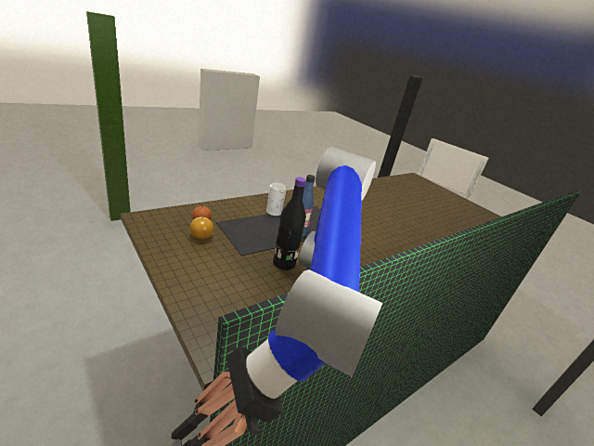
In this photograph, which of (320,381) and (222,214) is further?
(222,214)

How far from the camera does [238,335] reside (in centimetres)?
55.4

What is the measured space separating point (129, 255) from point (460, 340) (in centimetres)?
192.5

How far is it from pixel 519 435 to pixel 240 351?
1.72 metres

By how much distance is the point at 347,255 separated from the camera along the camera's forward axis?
46.5 cm

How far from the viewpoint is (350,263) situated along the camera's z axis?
0.46 metres

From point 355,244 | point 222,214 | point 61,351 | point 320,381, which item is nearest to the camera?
point 355,244

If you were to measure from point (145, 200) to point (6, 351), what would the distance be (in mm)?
1453

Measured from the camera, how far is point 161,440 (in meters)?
1.24

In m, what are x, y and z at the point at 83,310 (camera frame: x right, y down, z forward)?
(-1.064, 0.436, 1.676)

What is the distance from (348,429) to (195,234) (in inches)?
35.74

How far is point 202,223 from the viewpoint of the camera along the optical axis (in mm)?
1105

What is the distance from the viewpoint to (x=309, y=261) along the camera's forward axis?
2.676ft

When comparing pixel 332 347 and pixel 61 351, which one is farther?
pixel 61 351

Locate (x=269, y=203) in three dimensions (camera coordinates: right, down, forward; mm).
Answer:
(-109, -76, 1340)

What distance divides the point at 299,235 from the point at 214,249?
29.3 centimetres

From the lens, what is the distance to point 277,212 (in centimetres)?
135.1

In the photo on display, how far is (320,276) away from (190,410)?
1244 mm

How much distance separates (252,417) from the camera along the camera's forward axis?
401 mm

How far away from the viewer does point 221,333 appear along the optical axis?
53.4cm

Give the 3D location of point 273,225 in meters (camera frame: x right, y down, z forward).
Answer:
(-0.091, 0.009, 1.298)

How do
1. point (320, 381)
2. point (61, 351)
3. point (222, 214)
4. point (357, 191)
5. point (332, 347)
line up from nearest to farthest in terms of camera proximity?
point (332, 347) < point (357, 191) < point (320, 381) < point (222, 214) < point (61, 351)
